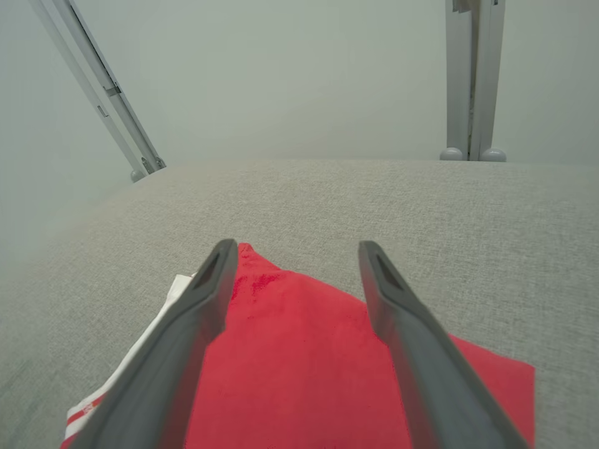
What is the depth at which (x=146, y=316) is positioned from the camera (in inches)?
9.75

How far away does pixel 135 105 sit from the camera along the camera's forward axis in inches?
36.10

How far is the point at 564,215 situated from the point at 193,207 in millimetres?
360

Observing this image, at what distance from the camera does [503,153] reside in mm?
554

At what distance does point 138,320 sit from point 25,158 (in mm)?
723

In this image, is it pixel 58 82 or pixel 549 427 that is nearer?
pixel 549 427

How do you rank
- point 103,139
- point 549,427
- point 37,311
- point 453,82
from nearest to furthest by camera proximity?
point 549,427
point 37,311
point 453,82
point 103,139

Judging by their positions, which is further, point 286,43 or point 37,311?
point 286,43

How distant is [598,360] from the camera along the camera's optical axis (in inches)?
5.55

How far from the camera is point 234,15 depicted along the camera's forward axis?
23.97 inches

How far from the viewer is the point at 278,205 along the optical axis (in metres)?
0.332

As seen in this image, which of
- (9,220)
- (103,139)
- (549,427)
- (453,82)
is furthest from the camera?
(103,139)

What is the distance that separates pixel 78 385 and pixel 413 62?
0.619m

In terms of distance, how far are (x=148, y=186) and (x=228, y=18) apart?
0.393m

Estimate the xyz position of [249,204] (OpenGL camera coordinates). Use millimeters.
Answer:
(-58, 22, -349)

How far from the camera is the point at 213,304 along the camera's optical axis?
0.079m

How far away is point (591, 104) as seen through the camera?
45.0 centimetres

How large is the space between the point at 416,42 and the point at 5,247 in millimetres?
981

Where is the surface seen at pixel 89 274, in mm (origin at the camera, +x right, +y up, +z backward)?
(-232, -56, -325)

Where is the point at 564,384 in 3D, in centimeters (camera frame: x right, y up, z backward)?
(11.9, -7.2, -13.8)

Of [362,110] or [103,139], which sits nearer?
[362,110]

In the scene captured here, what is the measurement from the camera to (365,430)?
134 mm

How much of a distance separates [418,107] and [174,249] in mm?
496
